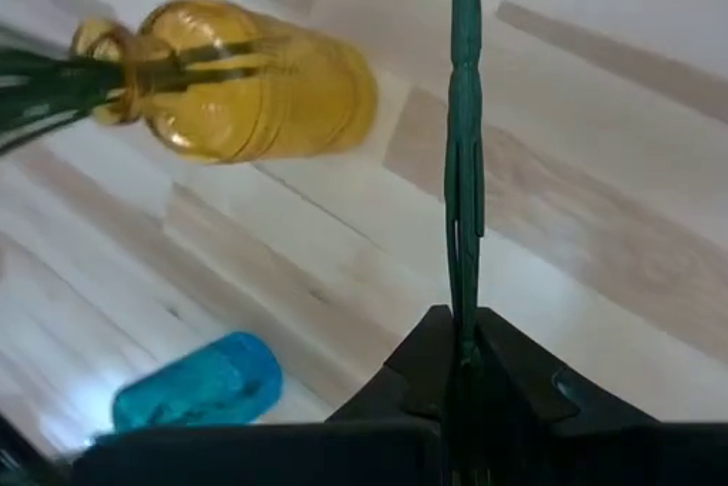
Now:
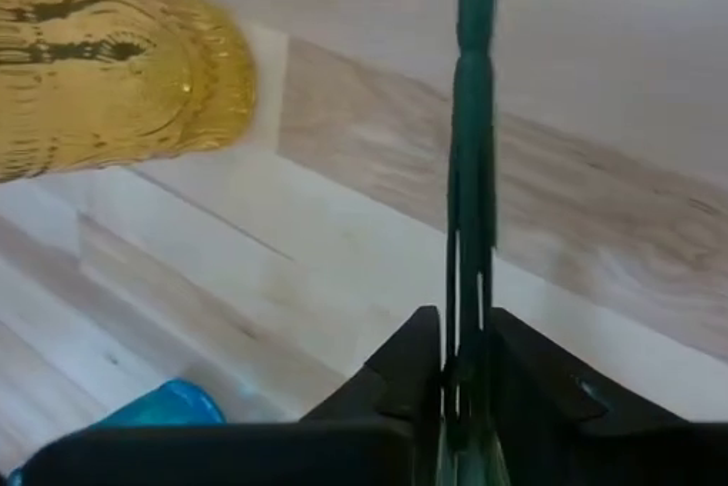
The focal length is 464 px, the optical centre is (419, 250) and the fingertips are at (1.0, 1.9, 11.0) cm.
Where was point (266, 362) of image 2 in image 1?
[333, 324]
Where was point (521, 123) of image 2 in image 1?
[579, 174]
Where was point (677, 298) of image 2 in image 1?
[661, 298]
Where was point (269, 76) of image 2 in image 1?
[387, 109]
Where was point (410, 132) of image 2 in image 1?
[494, 167]
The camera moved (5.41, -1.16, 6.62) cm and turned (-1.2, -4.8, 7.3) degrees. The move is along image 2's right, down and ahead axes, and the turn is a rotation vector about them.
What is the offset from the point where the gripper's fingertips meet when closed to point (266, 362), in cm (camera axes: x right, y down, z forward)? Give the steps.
Same point in image 1: (333, 324)
Lens distortion: small
Corrected for the turn = (333, 324) rotated by (1.2, 4.8, -7.3) degrees = (382, 321)
Shift in x = 382 - 266 = 116 px
Pixels from centre = 382 - 419 = -37 px
Depth = (focal length × move right - pixels from centre × move ahead) / shift = (464 × 5.41 - (-37) × 6.62) / 116 = (2510.24 - (-244.94)) / 116 = 2755.18 / 116 = 23.8 cm
Right of the camera = (x - centre x) × depth / focal length = (266 - 419) × 23.8 / 464 = -7.8 cm
Down from the camera = (y - centre y) × depth / focal length = (362 - 250) × 23.8 / 464 = 5.7 cm
Offset = (right, down, depth) - fingertips = (-7.8, 5.7, 23.8) - (1.0, 1.9, 11.0) = (-8.8, 3.8, 12.8) cm
Between the fingers? no
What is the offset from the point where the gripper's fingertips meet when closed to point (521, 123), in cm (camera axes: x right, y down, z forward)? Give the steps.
Same point in image 1: (579, 174)
Lens distortion: small
Corrected for the turn = (579, 174) rotated by (1.2, 4.8, -7.3) degrees = (612, 138)
Shift in x = 612 - 521 = 91 px
Pixels from centre = 612 - 419 = 193 px
Depth = (focal length × move right - pixels from centre × move ahead) / shift = (464 × 5.41 - 193 × 6.62) / 91 = (2510.24 - 1277.66) / 91 = 1232.58 / 91 = 13.5 cm
Right of the camera = (x - centre x) × depth / focal length = (521 - 419) × 13.5 / 464 = 3.0 cm
Down from the camera = (y - centre y) × depth / focal length = (123 - 250) × 13.5 / 464 = -3.7 cm
Offset = (right, down, depth) - fingertips = (3.0, -3.7, 13.5) - (1.0, 1.9, 11.0) = (2.0, -5.6, 2.5) cm
Between the fingers? no
